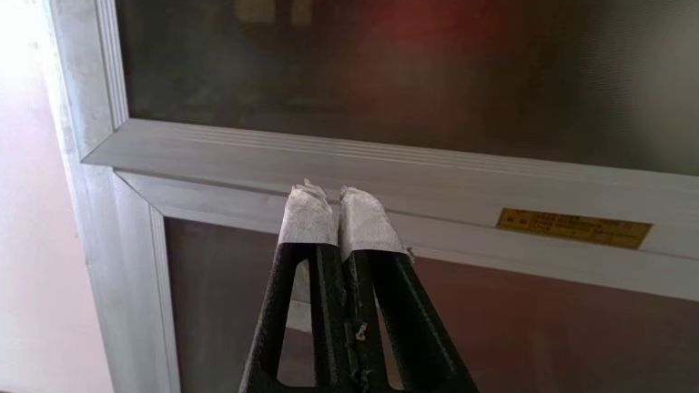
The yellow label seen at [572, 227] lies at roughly 38.3cm from the camera.
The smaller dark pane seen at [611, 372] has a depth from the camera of 46.4cm.
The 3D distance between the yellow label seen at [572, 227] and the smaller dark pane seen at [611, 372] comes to 15.3cm.
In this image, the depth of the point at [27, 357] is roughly 91.5cm.
